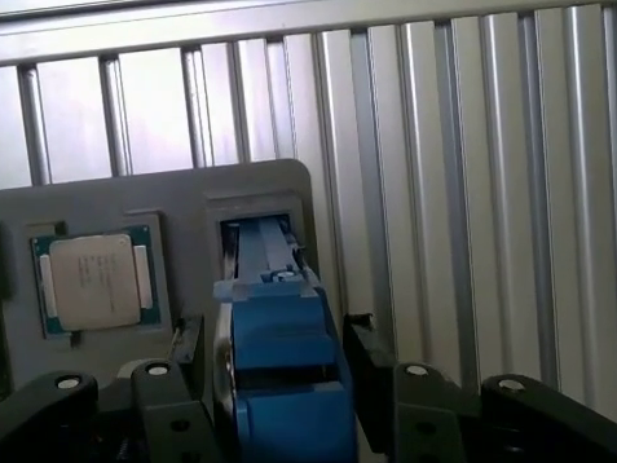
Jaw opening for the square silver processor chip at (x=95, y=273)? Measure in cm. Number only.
3.9
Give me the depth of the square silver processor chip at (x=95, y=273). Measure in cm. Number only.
23.4
